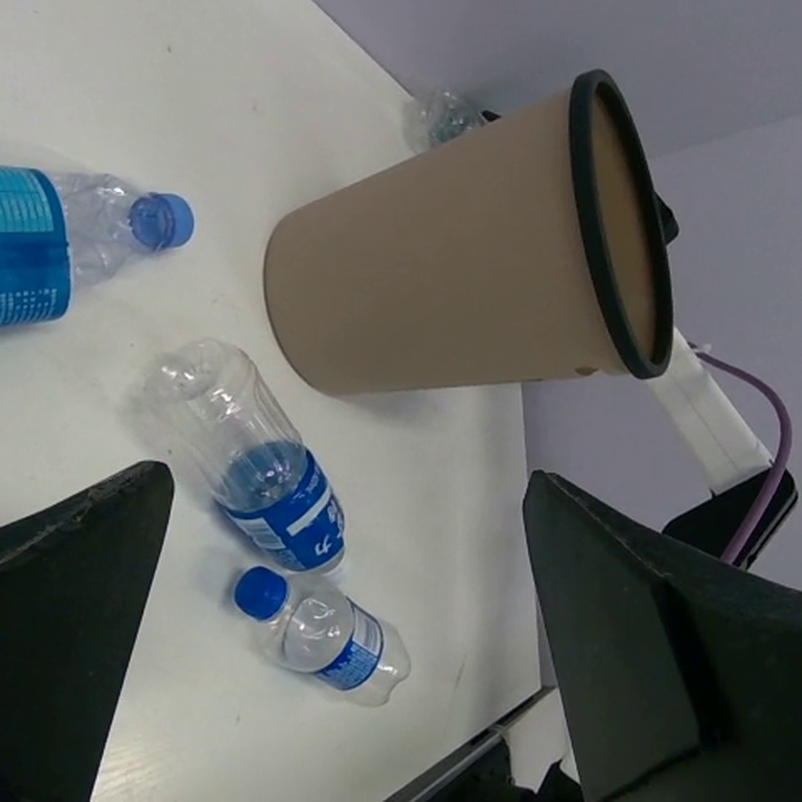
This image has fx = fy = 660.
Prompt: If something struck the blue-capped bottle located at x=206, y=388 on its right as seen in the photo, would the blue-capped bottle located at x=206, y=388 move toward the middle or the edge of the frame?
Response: the edge

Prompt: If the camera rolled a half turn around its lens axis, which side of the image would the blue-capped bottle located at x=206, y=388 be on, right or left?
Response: right

